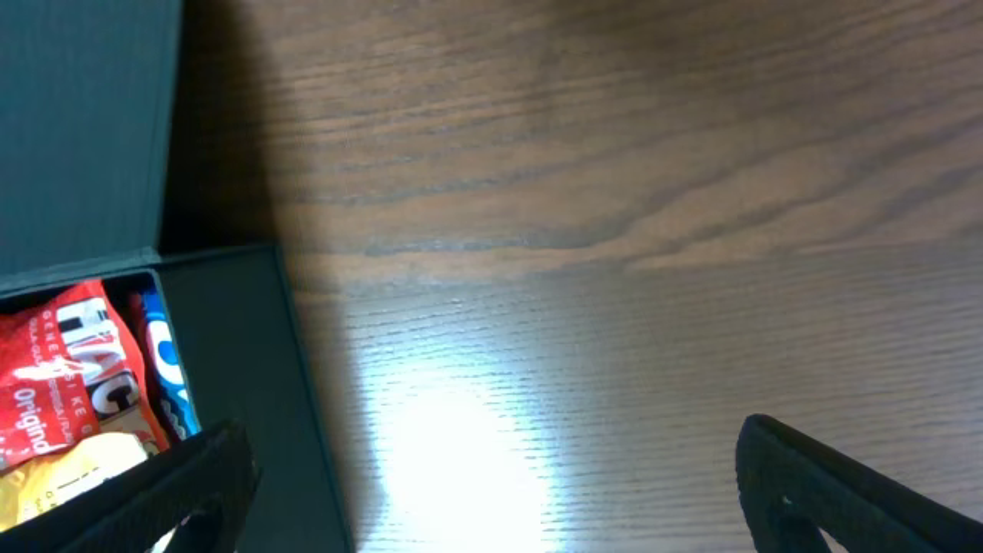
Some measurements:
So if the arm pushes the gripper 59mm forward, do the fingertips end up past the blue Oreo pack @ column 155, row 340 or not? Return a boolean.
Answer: false
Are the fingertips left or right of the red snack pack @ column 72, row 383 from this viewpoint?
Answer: right
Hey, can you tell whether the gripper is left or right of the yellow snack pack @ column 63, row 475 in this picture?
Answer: right
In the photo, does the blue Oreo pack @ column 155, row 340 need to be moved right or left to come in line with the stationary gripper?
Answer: right
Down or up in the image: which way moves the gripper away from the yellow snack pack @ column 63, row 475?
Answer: up
